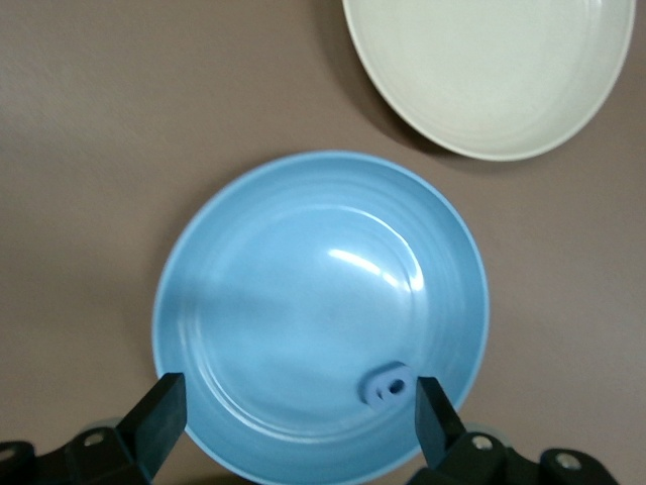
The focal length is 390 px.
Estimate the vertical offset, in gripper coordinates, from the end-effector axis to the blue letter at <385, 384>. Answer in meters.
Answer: It's 0.034 m down.
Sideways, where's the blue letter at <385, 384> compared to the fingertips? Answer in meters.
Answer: For the blue letter at <385, 384>: 0.048 m right.
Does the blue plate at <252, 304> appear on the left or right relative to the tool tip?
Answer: Left, no doubt.
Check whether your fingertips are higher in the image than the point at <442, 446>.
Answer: Yes.
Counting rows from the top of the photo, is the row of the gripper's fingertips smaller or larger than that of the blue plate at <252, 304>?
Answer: The row number is larger for the gripper's fingertips.
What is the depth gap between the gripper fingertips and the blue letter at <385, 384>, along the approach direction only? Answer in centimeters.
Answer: Approximately 8.6 cm.
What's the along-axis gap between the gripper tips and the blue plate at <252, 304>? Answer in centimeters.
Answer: 6.9 cm ahead.
